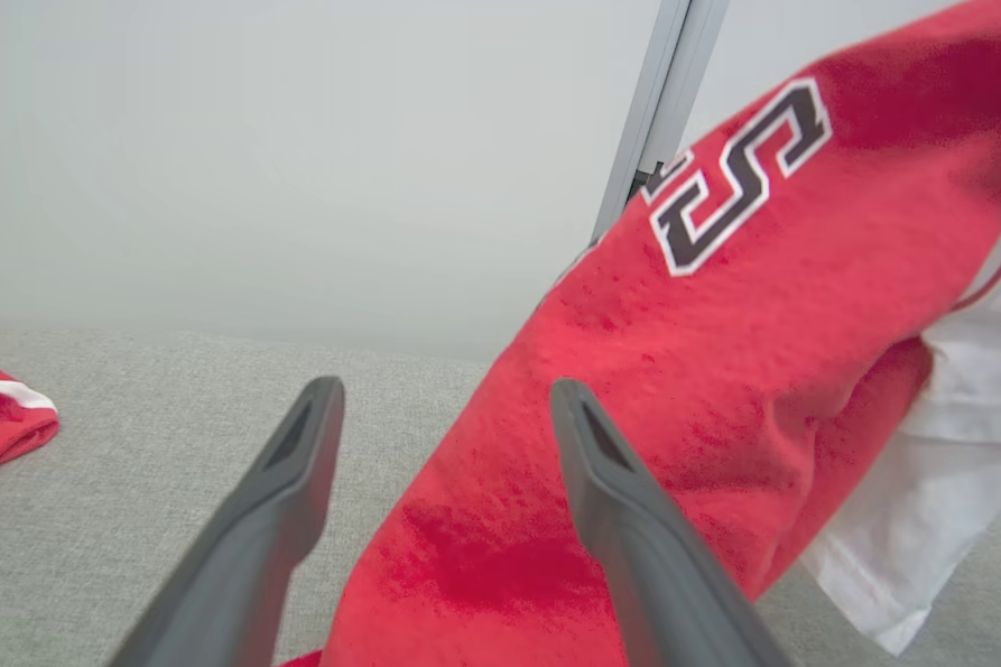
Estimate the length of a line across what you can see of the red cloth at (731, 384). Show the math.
True size: about 12.0 cm
Edge pixels: (583, 259), (853, 487)
Size in pixels = sqrt((853 - 583)^2 + (487 - 259)^2) = 353 px
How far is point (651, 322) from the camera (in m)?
0.18
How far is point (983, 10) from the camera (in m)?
0.14
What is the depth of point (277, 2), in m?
0.54
